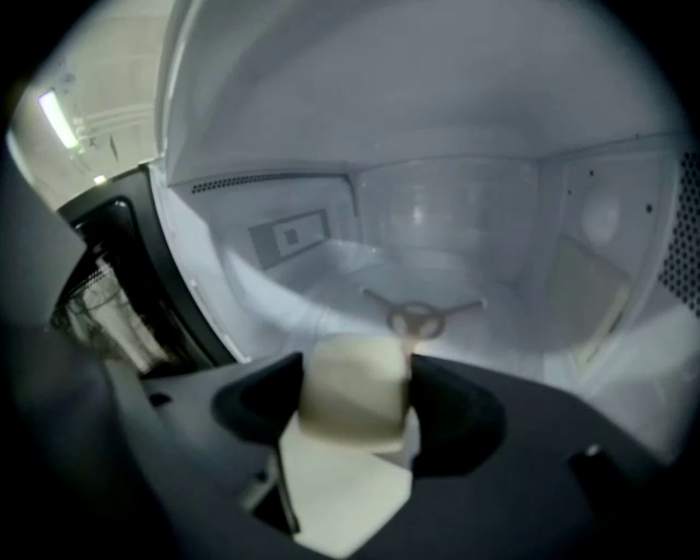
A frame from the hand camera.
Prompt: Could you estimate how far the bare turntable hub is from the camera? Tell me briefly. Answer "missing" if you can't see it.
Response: The bare turntable hub appears at a camera distance of 0.172 meters.

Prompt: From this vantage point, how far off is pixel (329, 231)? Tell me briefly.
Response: In camera coordinates, pixel (329, 231) has a depth of 0.273 meters.

